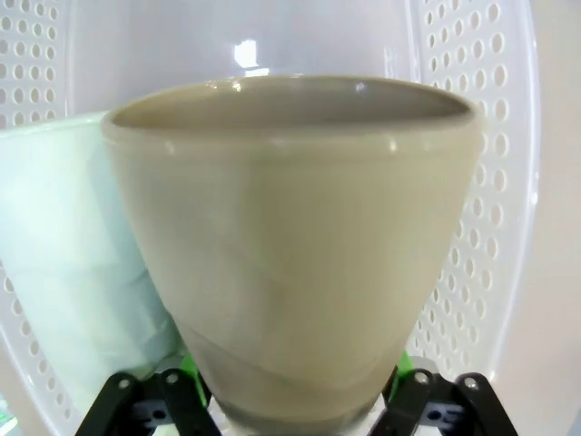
Of the tan cup located at (x=290, y=245) and the point at (x=205, y=119), the one nearer the lens is the tan cup located at (x=290, y=245).
Looking at the point at (x=320, y=423) and the point at (x=110, y=32), what sits nearer the lens is the point at (x=320, y=423).
The range from the camera to the point at (x=507, y=411) is 0.194m.
Looking at the point at (x=289, y=104) and the point at (x=331, y=20), what sits nearer the lens is the point at (x=289, y=104).
The camera sees the point at (x=303, y=222) at a depth of 0.054m.
The distance from the point at (x=331, y=20) to the point at (x=320, y=423) is 0.183m.
The point at (x=507, y=411) lies at a distance from the tan cup located at (x=290, y=245) of about 0.262m.
